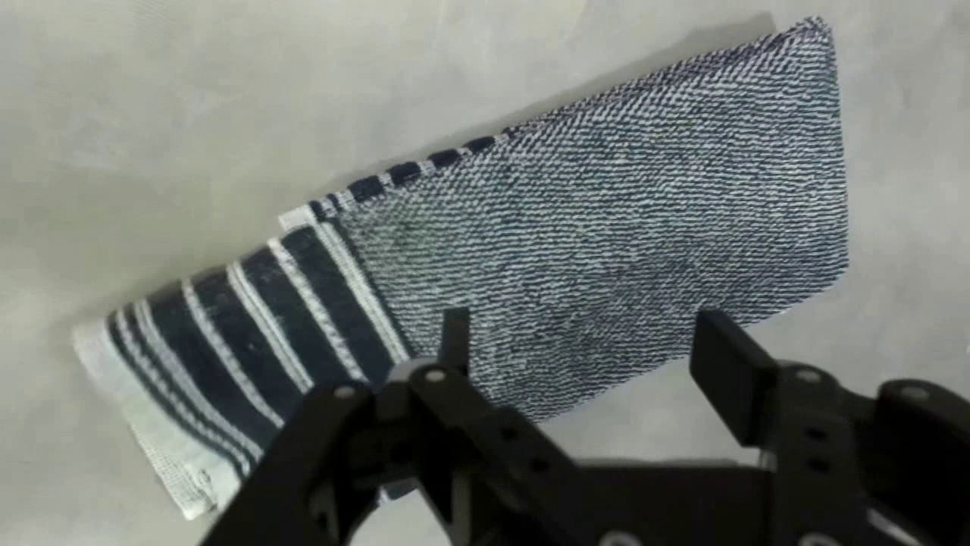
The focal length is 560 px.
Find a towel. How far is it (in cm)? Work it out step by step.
Location: (645, 207)
Edge pixels: (126, 417), (842, 157)
Apparent size = √((842 − 126)² + (417 − 157)²) = 762 px
True size ≈ 40.5 cm
Distance = focal length × true size ÷ apparent size = 560 × 40.5 ÷ 762 = 29.8 cm
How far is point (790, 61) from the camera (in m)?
0.303
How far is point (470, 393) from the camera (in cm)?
11.5
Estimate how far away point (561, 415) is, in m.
0.332
